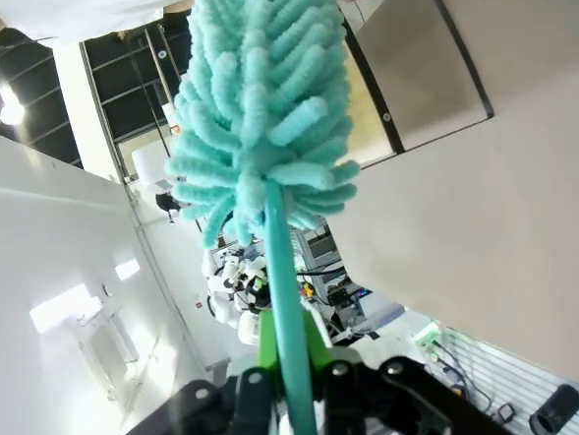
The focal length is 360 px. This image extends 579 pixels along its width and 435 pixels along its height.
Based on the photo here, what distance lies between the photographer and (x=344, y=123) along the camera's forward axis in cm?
15.5

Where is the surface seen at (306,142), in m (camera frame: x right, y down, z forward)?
(0.007, -0.031, 0.147)

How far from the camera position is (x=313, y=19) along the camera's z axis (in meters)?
0.147

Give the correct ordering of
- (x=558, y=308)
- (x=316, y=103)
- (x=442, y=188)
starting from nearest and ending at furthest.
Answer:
(x=316, y=103) < (x=558, y=308) < (x=442, y=188)

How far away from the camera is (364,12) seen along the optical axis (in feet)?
2.013

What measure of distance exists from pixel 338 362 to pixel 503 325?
0.647 m

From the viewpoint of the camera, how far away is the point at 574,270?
37.2 cm

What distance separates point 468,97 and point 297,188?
0.438m

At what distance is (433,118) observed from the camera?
57.7cm

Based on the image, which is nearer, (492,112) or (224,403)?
(224,403)

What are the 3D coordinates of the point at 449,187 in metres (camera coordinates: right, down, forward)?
(0.297, -0.057, 0.619)

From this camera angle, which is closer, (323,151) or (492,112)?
(323,151)

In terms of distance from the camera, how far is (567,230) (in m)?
0.367

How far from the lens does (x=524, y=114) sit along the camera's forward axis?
372 millimetres

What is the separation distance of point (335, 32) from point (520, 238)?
18.88 inches

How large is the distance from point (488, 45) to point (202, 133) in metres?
0.413

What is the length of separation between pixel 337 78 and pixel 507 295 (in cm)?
58.3

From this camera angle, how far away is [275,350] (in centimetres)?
11.5

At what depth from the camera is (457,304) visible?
2.489 feet

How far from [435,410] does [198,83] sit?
0.154 meters

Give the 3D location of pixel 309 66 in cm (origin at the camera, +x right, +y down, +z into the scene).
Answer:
(0.9, -6.3, 14.1)

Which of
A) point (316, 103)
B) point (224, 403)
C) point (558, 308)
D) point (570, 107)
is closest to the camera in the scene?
point (224, 403)

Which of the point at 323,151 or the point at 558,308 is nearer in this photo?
the point at 323,151
